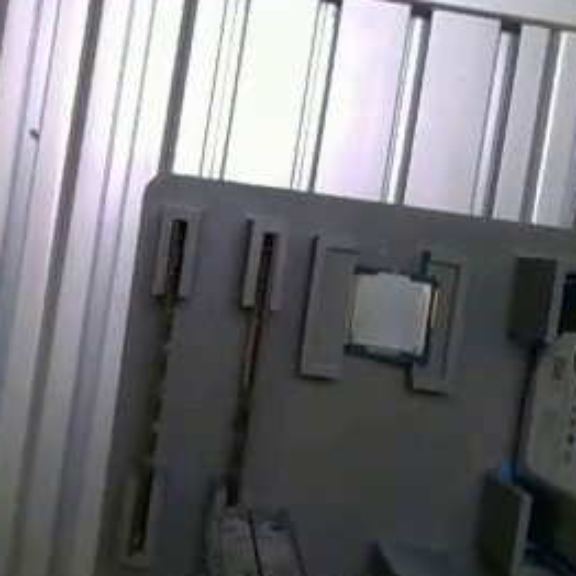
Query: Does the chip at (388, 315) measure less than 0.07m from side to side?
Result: yes
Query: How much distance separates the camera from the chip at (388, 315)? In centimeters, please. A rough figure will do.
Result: ~36cm
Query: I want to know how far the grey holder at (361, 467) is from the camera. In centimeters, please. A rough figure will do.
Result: ~37cm
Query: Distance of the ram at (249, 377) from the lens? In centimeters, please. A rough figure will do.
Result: ~36cm
